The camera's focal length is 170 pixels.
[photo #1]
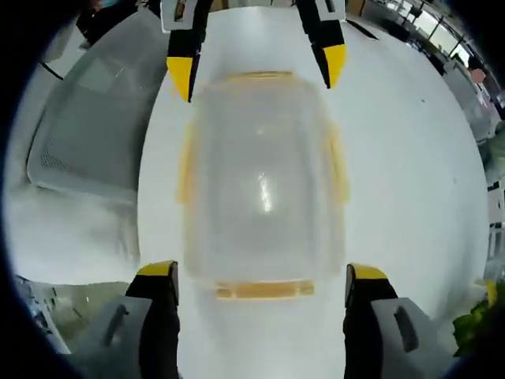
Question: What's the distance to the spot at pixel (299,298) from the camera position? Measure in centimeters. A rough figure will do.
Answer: About 15 cm.

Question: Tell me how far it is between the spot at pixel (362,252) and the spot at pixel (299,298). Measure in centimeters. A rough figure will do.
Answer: About 9 cm.

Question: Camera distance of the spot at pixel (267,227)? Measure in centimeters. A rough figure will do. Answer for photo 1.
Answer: About 17 cm.

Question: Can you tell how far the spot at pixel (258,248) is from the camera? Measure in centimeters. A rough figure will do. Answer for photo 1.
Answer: About 16 cm.

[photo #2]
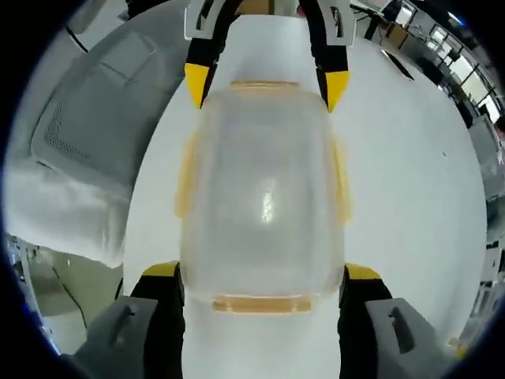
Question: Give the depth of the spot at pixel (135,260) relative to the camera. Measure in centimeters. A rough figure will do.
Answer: About 16 cm.

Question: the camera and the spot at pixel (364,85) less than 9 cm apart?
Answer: No.

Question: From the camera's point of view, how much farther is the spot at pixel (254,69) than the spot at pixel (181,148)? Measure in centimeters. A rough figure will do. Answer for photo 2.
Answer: About 4 cm.

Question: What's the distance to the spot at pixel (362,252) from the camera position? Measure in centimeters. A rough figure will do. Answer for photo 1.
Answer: About 16 cm.

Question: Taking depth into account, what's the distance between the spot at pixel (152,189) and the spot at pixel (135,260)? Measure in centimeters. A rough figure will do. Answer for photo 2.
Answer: About 9 cm.

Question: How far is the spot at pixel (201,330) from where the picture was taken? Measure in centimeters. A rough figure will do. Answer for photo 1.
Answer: About 15 cm.

